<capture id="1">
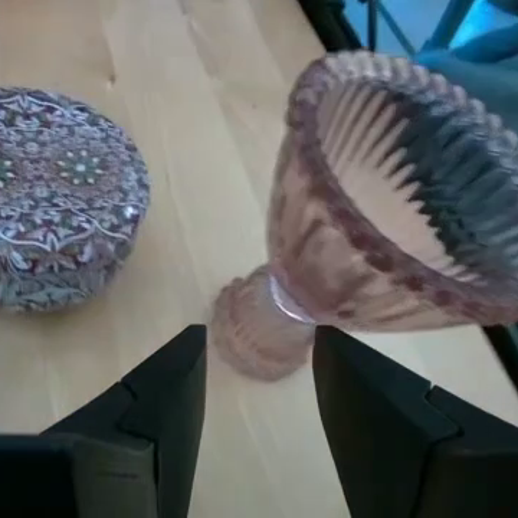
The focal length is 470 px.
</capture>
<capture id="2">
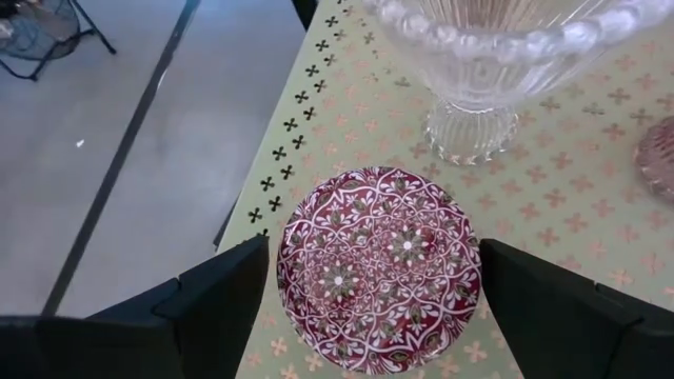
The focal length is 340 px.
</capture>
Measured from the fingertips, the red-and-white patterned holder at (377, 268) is 1.4 cm away.
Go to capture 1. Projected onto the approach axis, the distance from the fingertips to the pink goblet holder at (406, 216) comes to 2.3 cm.
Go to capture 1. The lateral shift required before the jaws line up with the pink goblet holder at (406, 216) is 4.0 cm right.
